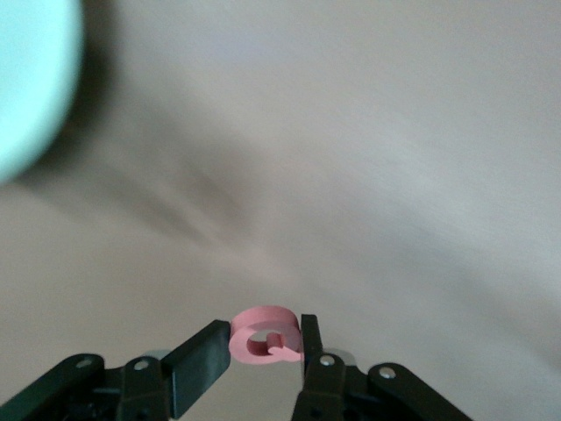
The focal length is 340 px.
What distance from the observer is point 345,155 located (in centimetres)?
20.8

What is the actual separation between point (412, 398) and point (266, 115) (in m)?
0.16

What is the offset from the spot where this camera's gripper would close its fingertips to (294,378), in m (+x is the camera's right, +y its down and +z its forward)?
(0.019, 0.071, 0.111)

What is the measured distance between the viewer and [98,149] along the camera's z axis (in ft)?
0.65

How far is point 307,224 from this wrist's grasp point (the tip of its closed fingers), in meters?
0.09

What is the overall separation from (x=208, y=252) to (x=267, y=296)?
54mm

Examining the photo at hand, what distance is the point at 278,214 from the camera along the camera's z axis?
0.722ft

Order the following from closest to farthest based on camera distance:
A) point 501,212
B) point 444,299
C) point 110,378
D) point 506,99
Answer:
point 110,378
point 506,99
point 501,212
point 444,299

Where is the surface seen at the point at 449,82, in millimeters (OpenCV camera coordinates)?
(96, -76, 195)

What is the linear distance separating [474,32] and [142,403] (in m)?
0.23

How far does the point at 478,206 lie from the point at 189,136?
0.626ft

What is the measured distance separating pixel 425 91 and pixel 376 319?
16.3 cm

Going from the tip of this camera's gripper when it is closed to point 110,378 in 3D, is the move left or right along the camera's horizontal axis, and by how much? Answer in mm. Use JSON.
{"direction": "left", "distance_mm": 44}

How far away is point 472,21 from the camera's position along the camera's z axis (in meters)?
0.18

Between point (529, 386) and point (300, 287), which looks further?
point (529, 386)

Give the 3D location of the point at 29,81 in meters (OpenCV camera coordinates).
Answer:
(-0.135, -0.071, 0.179)

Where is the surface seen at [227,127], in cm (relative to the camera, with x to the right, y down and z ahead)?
(-3.3, -5.0, 19.8)

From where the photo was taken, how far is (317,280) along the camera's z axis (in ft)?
0.79

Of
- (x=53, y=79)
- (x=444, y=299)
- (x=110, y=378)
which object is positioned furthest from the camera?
(x=444, y=299)

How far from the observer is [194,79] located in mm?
187

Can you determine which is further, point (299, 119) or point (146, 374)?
point (299, 119)

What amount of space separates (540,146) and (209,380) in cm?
23.3

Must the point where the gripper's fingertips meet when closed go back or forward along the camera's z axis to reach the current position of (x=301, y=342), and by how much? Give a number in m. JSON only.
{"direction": "back", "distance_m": 0.026}

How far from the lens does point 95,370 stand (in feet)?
0.35

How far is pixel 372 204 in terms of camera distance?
22.1cm

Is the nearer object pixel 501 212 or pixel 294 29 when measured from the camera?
pixel 294 29

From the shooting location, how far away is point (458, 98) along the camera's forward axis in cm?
19.8
